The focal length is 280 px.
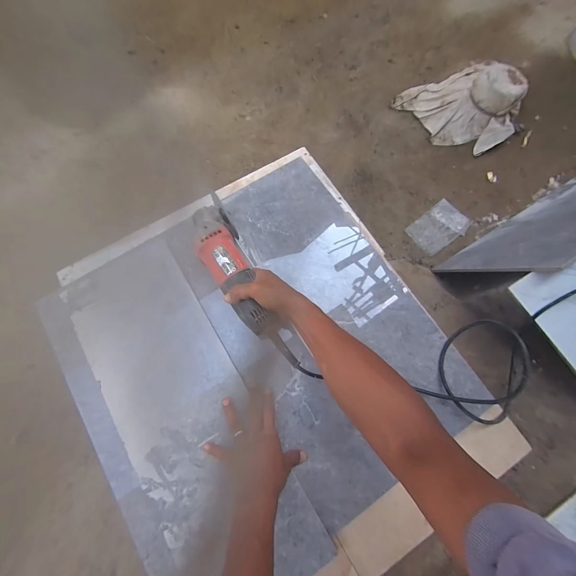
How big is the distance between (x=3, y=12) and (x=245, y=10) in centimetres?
87.9

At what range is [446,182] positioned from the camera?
2.830 feet

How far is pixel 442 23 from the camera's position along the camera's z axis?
1.033 metres

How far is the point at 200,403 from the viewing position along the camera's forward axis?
18.14 inches

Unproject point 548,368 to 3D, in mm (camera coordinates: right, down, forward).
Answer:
(492, 152, 523)

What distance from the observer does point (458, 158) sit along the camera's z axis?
88.5 cm

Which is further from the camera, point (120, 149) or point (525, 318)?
point (120, 149)

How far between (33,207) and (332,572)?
109.9 cm

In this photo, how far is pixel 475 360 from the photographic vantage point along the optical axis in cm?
58.0

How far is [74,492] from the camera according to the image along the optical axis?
59.4 cm

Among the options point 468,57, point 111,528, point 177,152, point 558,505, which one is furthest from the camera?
point 468,57

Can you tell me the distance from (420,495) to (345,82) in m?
1.143

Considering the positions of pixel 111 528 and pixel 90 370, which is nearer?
pixel 90 370

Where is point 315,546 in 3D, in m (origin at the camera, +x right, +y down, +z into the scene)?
(0.040, 0.382, 0.411)

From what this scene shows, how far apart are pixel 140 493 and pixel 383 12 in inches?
63.10

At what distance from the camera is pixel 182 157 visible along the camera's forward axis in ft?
2.824

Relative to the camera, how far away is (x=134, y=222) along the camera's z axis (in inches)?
32.28

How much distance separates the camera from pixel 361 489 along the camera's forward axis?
43.9 centimetres

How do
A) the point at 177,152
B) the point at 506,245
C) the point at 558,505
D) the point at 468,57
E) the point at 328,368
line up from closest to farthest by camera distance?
1. the point at 328,368
2. the point at 558,505
3. the point at 506,245
4. the point at 177,152
5. the point at 468,57

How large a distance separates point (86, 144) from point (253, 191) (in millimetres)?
677

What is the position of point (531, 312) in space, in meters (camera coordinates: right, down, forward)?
(0.443, 0.044, 0.505)

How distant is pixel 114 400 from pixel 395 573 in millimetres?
519

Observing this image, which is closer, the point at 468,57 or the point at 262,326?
the point at 262,326
